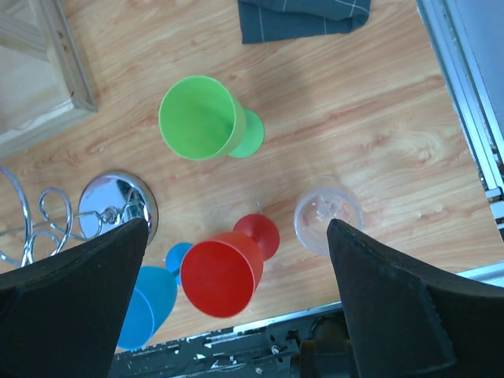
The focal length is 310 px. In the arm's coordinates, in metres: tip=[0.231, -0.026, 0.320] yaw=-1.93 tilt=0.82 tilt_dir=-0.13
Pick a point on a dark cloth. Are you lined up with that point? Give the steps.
Dark cloth: at (266, 20)
Spot straight below the gripper: (295, 184)
Gap right in the image ≈ -0.041 m
Gap up in the image ≈ 0.232 m
Image right, in the arm's axes = (cos(yaw), sin(yaw)) = (cos(-1.93), sin(-1.93)) = (-0.352, -0.936)
Image up, in the arm's axes = (-sin(yaw), cos(yaw)) = (0.936, -0.352)
Move = gap right · image right + gap up · image up = -0.041 · (-0.352, -0.936) + 0.232 · (0.936, -0.352) = (0.232, -0.043) m
Target = tip + move = (0.231, -0.026) + (0.232, -0.043) = (0.463, -0.069) m
Length of the move = √(0.232² + (-0.043)²) = 0.236 m
Lined up (within 0.02 m)? 0.236 ≥ 0.02, so no
